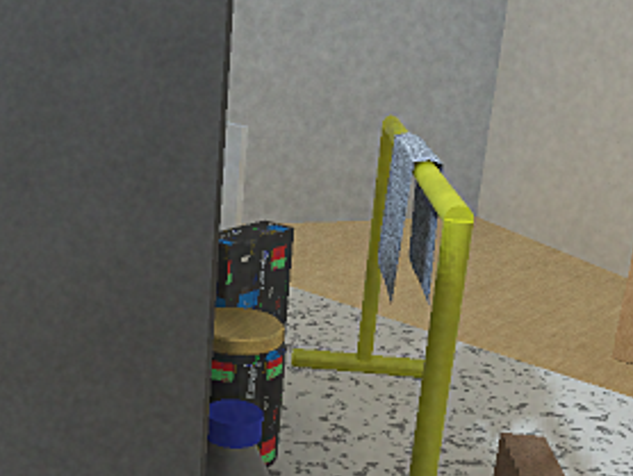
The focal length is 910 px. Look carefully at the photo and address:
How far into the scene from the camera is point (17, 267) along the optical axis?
309mm

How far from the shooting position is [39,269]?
0.312 meters

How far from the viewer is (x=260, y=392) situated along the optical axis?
29.36 inches

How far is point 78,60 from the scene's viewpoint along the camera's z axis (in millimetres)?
298

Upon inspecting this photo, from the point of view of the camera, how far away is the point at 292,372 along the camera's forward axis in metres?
0.997

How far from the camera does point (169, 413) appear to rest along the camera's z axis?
0.343m

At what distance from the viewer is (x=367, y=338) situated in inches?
39.76
